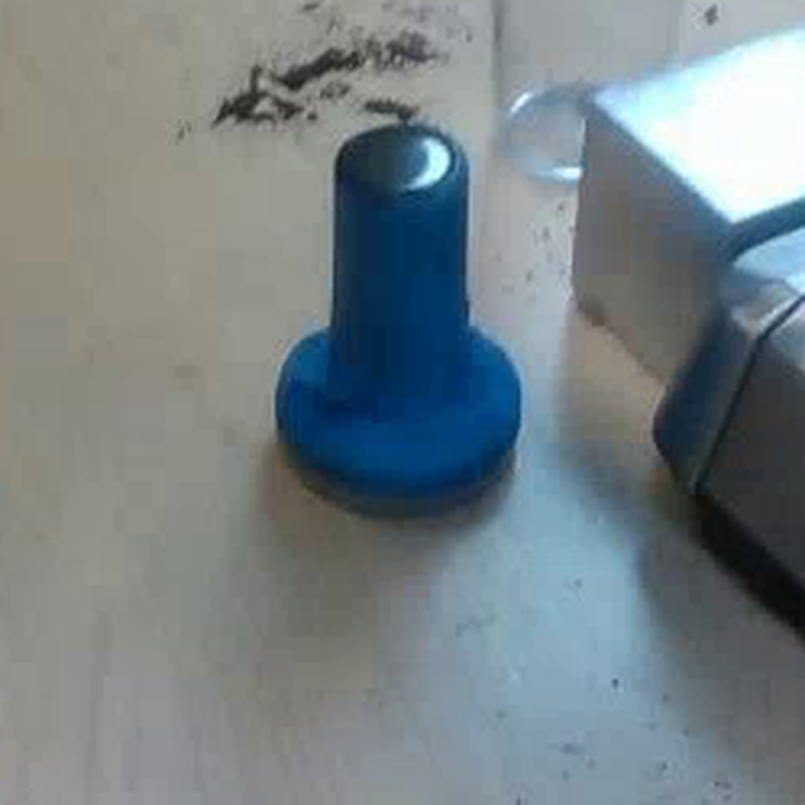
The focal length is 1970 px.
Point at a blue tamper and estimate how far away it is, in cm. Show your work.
Position in the image: (392, 399)
Opposite edges: (397, 127), (397, 512)
Size in the image = 512 - 127 = 385 px
Real size ≈ 7.6 cm
Depth = focal length × real size / size in the image = 1970 × 7.6 / 385 = 38.9 cm
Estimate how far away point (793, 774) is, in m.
0.35
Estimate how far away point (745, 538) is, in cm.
38.8
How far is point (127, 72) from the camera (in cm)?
51.4
